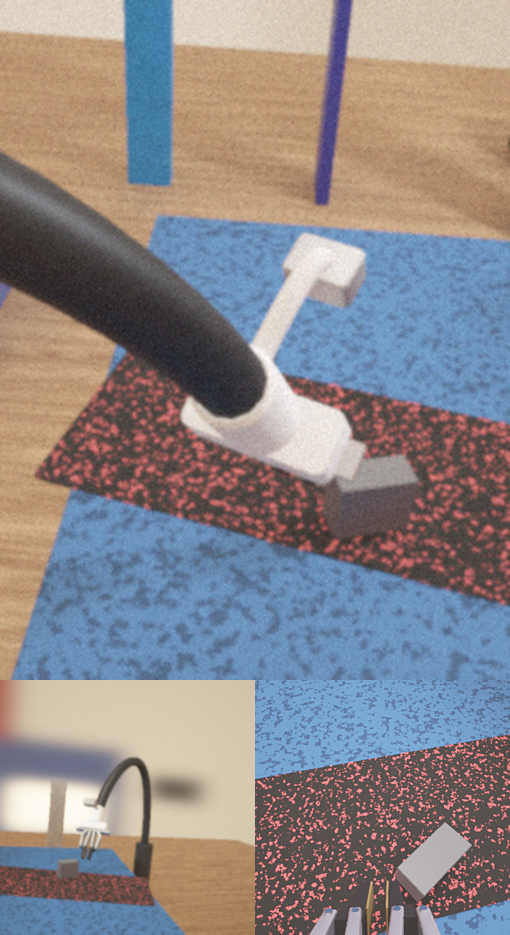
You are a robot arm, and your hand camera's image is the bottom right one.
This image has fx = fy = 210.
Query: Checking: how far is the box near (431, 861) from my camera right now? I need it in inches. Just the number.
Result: 6.8
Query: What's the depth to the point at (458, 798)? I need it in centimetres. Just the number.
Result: 26.1
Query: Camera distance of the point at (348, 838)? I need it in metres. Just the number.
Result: 0.242
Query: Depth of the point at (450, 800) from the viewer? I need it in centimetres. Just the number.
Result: 26.0
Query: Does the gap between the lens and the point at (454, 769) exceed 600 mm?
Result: no
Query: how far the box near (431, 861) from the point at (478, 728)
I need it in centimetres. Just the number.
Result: 24.6
